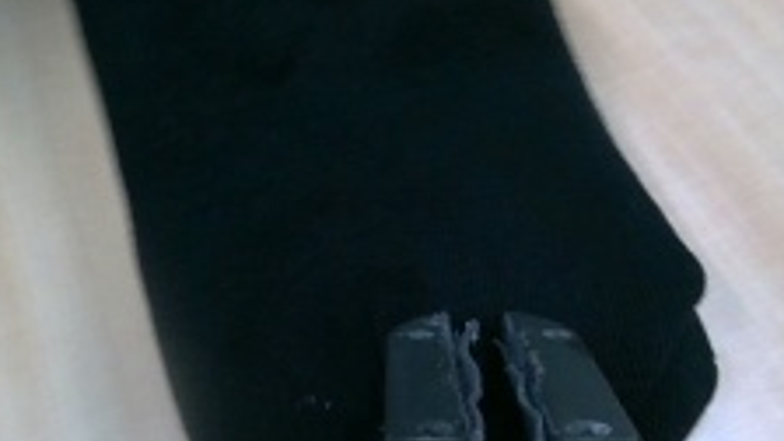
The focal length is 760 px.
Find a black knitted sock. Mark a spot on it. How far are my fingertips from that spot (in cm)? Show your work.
Where the fingertips would meet: at (475, 383), depth: about 11.2 cm
Black knitted sock: at (376, 176), depth: about 12.0 cm
Forward = object depth - fingertip depth = 12.0 - 11.2 = 0.8 cm
Right of the fingertips: about -1.5 cm
Down from the fingertips: about -3.2 cm
Distance = sqrt(forward^2 + right^2 + down^2) = sqrt(0.8^2 + (-1.5)^2 + (-3.2)^2) = 3.6 cm
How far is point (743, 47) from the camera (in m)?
0.14
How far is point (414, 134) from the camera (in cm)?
12.3
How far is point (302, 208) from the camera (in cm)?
11.9
